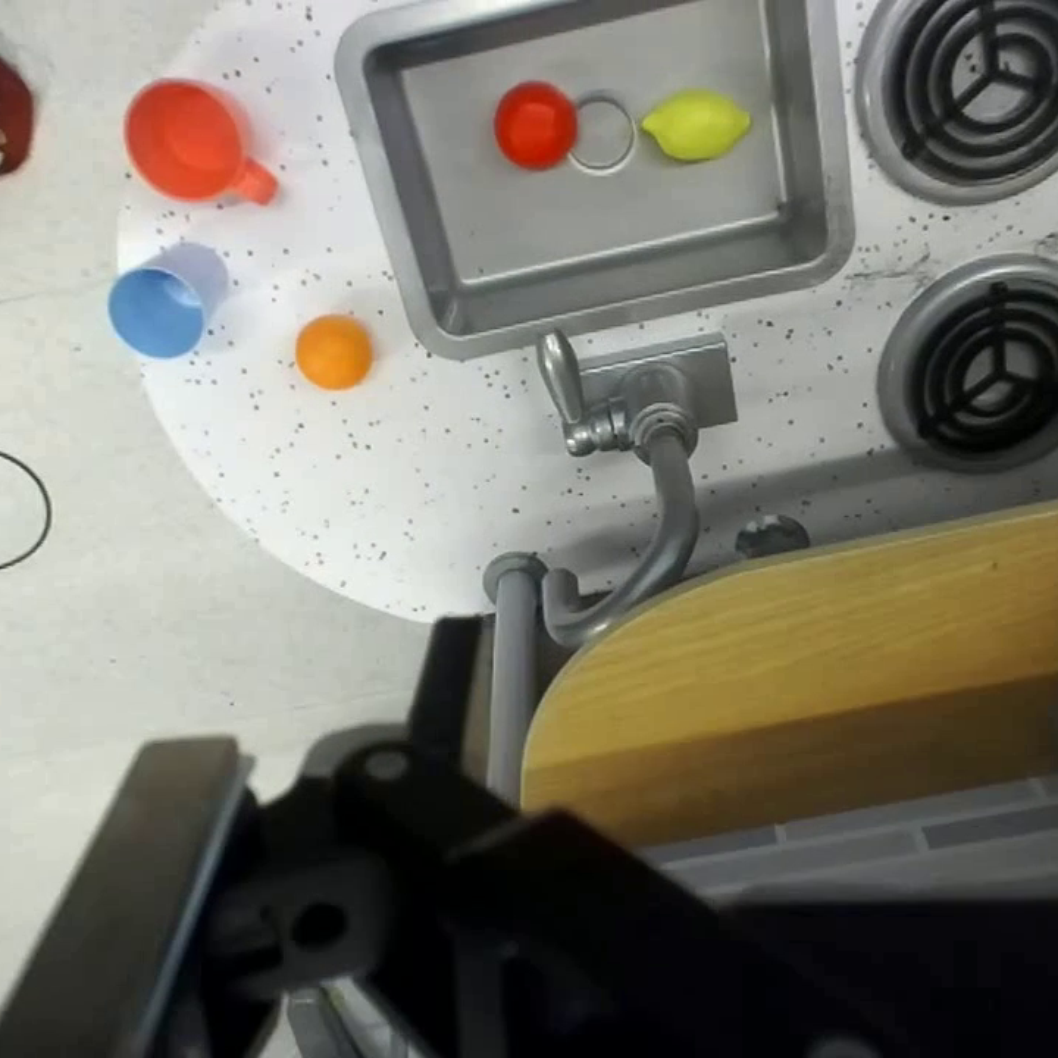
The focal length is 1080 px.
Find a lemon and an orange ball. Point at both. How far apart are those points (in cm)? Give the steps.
Lemon: at (695, 122), depth ≈ 58.3 cm
Orange ball: at (337, 343), depth ≈ 58.8 cm
Offset in the image plane ≈ 22.8 cm
Depth offset = 58.8 - 58.3 = 0.5 cm
Total distance = √(offset in the image plane² + depth offset²) = √(22.8² + 0.5²) = 22.8 cm
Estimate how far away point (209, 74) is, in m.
0.550
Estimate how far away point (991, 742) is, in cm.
44.4
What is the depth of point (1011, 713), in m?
0.437
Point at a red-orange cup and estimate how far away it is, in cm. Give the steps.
Position in the image: (185, 130)
Opposite edges: (198, 201), (203, 85)
Size in the image = √((203 - 198)² + (201 - 85)²) = 116 px
Physical size ≈ 5.4 cm
Depth = focal length · physical size / size in the image = 1080 · 5.4 / 116 = 50.3 cm
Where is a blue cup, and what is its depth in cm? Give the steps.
Position in the image: (166, 296)
Opposite edges: (118, 334), (226, 274)
Size in the image = √((226 - 118)² + (334 - 274)²) = 124 px
Physical size ≈ 6.5 cm
Depth = focal length · physical size / size in the image = 1080 · 6.5 / 124 = 56.6 cm
